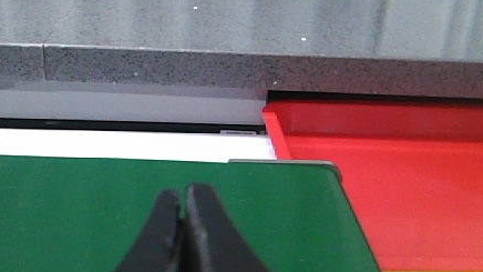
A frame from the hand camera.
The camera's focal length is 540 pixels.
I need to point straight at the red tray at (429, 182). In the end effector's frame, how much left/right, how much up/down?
Right 21.5 cm and down 18.6 cm.
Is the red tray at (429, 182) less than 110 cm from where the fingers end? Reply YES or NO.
YES.
